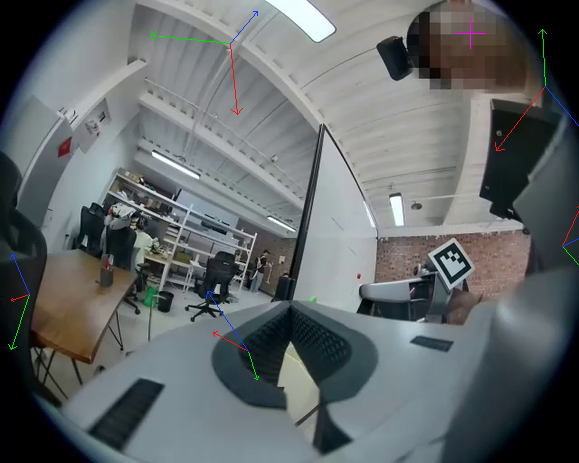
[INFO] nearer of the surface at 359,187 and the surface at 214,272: the surface at 359,187
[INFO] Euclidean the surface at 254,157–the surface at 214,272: 275 centimetres
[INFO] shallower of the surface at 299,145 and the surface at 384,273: the surface at 299,145
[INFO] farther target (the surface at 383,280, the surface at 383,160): the surface at 383,280
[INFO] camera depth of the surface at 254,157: 298 centimetres
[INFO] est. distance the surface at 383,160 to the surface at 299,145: 169 centimetres
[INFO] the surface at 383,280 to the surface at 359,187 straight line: 426 centimetres
